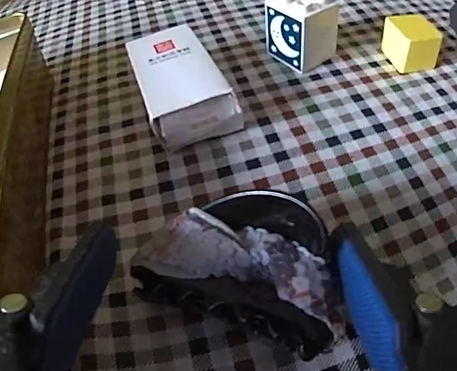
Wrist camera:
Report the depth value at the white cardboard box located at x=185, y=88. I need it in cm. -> 16.8 cm
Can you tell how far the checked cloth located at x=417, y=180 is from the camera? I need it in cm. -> 15.6 cm
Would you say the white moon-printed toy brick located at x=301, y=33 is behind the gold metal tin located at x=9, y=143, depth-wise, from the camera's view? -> yep
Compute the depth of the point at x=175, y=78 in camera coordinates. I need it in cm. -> 17.4 cm
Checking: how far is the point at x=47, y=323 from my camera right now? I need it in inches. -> 2.7 in
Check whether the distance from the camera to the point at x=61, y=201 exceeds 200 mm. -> nope
